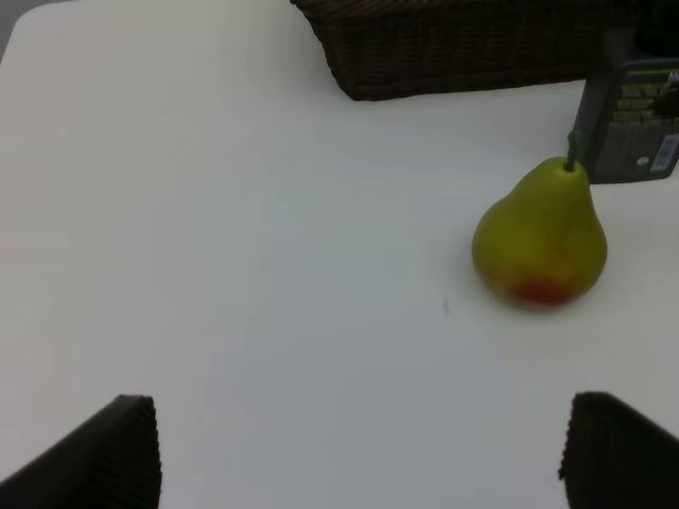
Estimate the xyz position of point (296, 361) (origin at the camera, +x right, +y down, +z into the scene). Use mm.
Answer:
(-23, 60, 353)

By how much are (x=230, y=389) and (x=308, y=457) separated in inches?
2.20

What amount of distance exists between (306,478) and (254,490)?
2.5 cm

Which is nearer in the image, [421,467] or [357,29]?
[421,467]

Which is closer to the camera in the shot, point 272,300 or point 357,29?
point 272,300

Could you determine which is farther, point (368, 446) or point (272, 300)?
point (272, 300)

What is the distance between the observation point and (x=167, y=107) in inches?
19.25

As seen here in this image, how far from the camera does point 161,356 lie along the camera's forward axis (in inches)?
14.05

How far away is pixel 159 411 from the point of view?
1.104 feet

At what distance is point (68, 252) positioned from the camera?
40.3 cm

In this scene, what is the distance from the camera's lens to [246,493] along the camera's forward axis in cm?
31.2

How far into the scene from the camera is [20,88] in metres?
0.508

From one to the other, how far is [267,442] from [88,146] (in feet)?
0.856

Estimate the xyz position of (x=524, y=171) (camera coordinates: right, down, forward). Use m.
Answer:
(0.126, -0.054, 0.438)

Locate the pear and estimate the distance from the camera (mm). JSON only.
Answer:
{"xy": [540, 237], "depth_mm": 327}

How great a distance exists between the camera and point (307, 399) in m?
0.339

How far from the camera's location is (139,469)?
0.100 meters

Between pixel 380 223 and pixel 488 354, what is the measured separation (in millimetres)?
109
